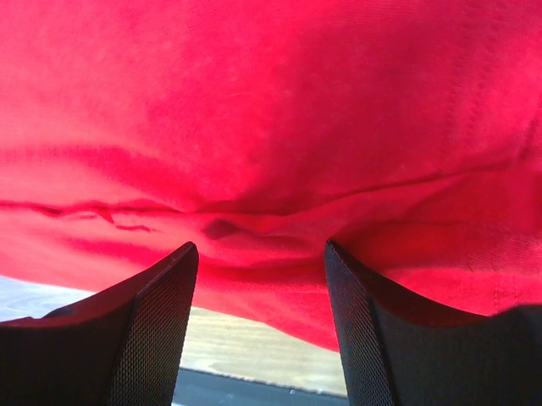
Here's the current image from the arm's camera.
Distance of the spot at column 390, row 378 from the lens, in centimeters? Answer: It's about 6.7 cm away.
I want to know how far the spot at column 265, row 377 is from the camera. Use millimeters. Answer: Somewhere near 296 mm.
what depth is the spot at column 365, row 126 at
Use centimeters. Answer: I'd say 10.7 cm.
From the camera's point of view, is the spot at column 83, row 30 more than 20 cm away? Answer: Nope
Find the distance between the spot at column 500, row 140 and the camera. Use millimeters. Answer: It's 95 mm away.
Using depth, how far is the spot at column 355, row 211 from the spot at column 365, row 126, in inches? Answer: Approximately 1.4 in.
